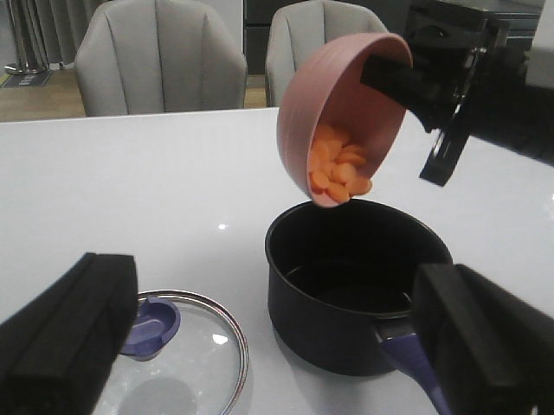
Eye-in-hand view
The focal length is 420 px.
The depth at pixel (110, 142) is 29.6 inches.
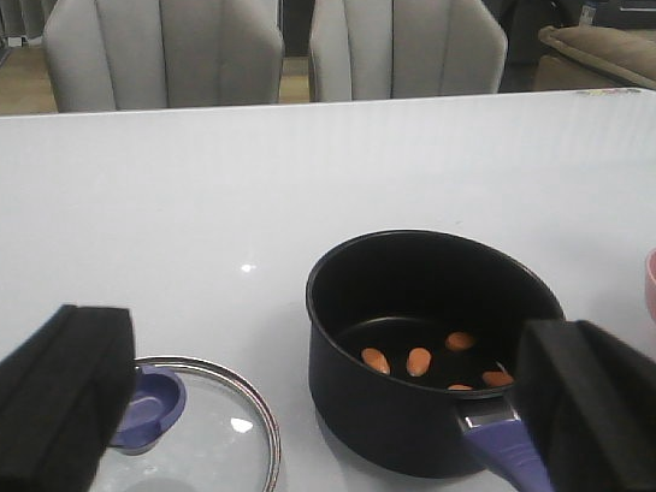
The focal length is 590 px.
The depth at pixel (421, 309) is 19.5 inches.
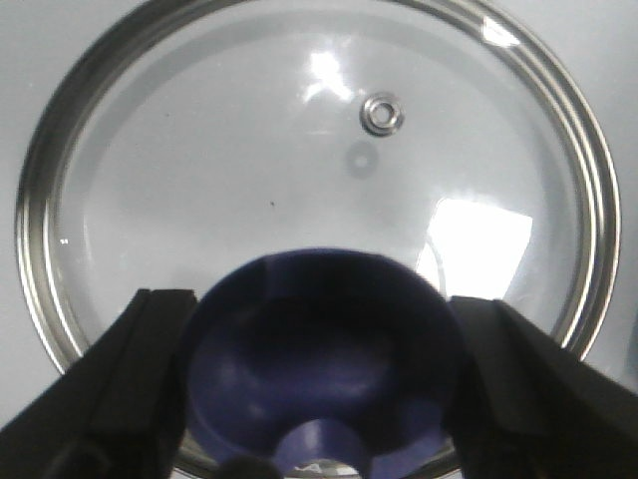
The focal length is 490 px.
The depth at pixel (304, 252) is 4.2 inches.
